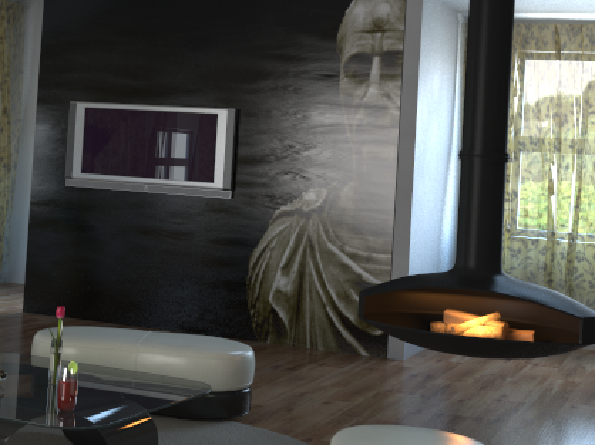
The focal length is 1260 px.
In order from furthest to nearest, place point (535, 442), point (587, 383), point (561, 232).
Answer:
1. point (561, 232)
2. point (587, 383)
3. point (535, 442)

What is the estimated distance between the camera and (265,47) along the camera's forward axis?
8.94 metres

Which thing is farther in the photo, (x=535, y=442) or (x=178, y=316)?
(x=178, y=316)

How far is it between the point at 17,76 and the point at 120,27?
9451mm

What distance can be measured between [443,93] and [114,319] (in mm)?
2943

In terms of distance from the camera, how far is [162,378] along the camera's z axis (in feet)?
18.2

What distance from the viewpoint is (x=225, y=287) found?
358 inches

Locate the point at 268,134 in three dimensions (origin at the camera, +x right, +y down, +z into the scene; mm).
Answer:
(-207, -626, 8960)

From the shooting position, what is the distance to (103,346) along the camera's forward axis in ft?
20.2

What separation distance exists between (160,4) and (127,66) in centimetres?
52

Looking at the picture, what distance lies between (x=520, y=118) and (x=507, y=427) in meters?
8.63

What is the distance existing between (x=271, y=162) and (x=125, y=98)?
1238 mm

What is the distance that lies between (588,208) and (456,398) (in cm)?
632

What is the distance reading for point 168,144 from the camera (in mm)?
9146

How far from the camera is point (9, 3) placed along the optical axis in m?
18.1

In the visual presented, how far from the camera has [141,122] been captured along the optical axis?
921 cm

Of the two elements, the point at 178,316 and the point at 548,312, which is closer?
the point at 548,312

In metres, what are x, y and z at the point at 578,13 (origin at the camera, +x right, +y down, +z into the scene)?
(2.06, -1.54, 9.41)

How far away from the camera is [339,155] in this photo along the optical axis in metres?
8.80

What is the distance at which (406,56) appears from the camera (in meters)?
8.63

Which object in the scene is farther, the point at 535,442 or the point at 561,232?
the point at 561,232

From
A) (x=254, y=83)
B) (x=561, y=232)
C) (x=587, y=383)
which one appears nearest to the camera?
(x=587, y=383)

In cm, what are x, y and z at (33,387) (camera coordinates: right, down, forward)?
(-107, 67, 513)
